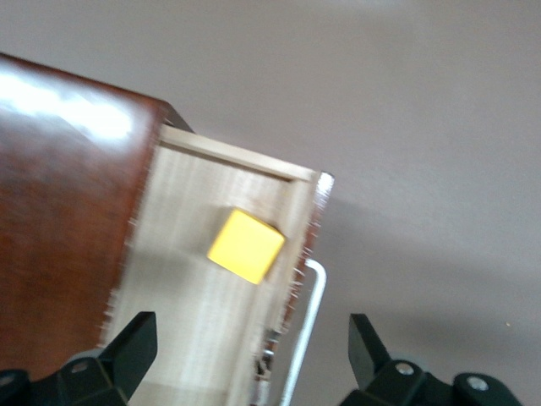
Comparing how far the glossy reddish-brown wooden box at 60,220 and the point at 435,324 are from the camera, the farther is the point at 435,324.
The z-distance from the camera to the point at 54,24 is 41.6 centimeters.
The distance from the camera to the point at 503,96 is 47.6 centimeters.
The distance between the lens and the point at 372,358 is 11.5 centimeters.
The distance from the point at 54,24 to the glossy reddish-brown wooden box at 60,220 is 33.5 centimeters.
